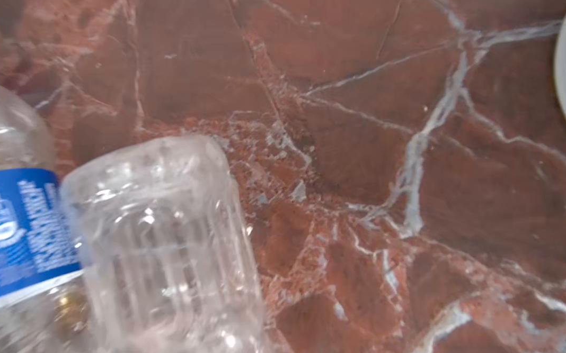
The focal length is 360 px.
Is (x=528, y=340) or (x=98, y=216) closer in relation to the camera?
(x=98, y=216)

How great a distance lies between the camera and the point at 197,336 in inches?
4.05

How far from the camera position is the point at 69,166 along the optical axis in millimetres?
161

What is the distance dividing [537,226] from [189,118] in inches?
6.09

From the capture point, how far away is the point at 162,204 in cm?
10.3

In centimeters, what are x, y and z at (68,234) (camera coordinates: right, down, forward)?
(-8.6, 2.1, 13.0)

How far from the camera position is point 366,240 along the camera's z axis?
16.3 centimetres

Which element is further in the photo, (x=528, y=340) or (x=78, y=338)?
(x=528, y=340)

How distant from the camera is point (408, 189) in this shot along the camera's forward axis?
16.5 centimetres

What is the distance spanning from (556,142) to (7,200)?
216 millimetres

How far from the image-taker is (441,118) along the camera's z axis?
0.168 m

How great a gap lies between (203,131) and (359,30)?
0.262 ft

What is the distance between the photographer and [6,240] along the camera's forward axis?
11.0 cm

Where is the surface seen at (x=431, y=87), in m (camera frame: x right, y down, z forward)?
(0.061, -0.035, 0.168)

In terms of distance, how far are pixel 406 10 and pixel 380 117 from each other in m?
0.044

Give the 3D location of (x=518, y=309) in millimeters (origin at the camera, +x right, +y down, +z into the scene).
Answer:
(97, 53, 163)

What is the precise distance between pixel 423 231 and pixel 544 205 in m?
0.048

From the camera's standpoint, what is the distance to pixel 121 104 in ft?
0.539

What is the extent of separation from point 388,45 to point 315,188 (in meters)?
0.066

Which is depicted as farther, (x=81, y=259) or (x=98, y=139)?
(x=98, y=139)

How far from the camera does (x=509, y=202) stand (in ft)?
0.545
